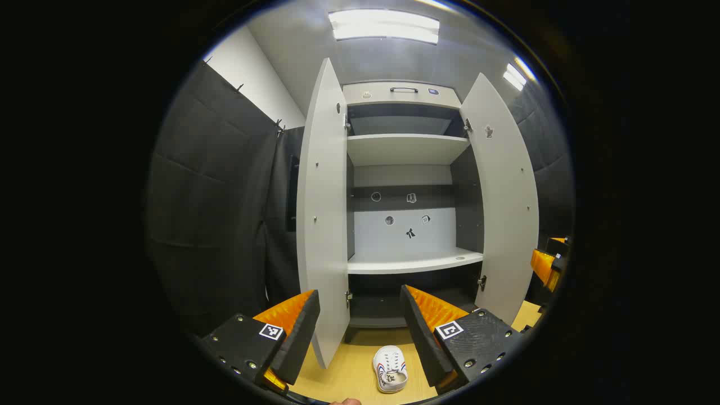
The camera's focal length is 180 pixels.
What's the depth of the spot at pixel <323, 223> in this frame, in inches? 12.2 inches
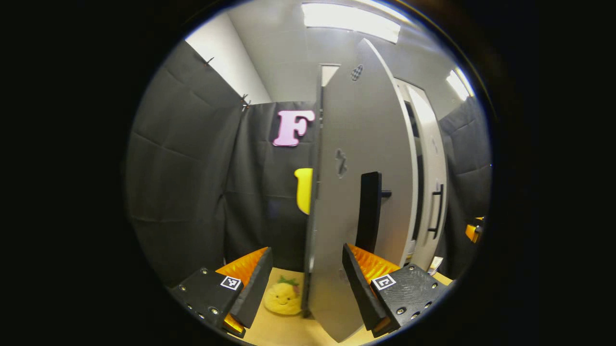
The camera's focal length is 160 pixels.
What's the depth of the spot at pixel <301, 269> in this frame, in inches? 33.9 inches
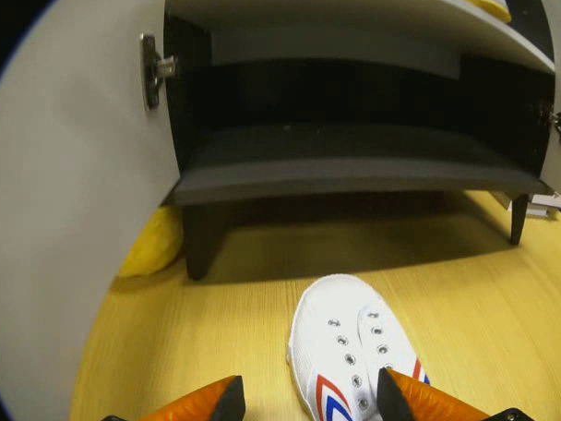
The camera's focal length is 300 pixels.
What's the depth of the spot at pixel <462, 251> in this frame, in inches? 12.8 inches
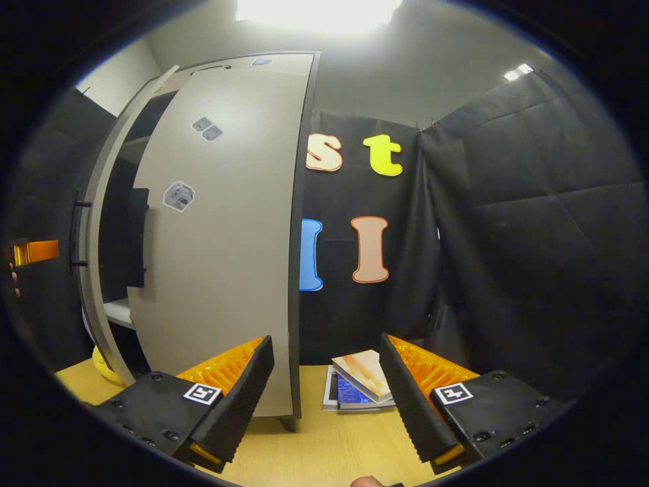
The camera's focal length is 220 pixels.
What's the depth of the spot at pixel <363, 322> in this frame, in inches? 34.4 inches
